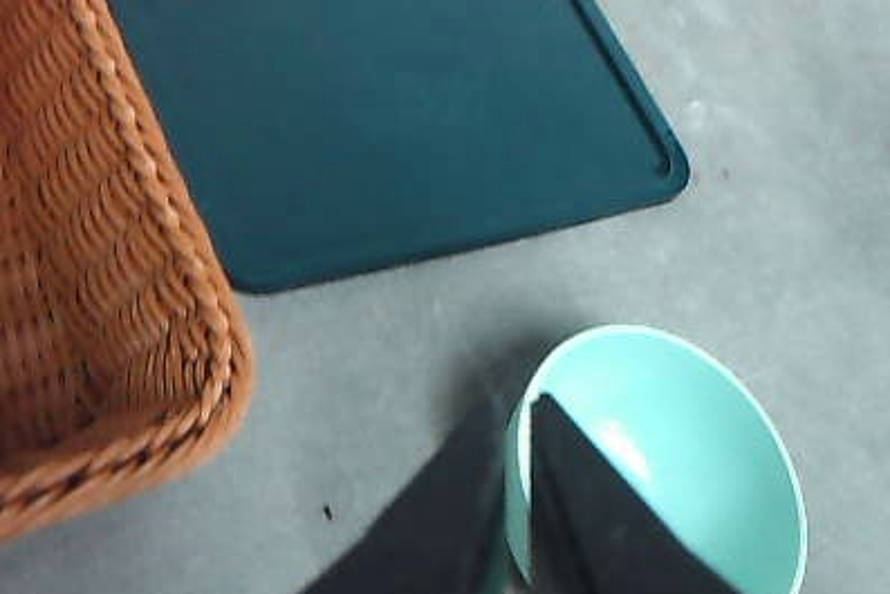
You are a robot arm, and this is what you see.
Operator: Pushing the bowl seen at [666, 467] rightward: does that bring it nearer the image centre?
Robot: no
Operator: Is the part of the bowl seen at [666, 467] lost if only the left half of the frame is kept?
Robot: yes
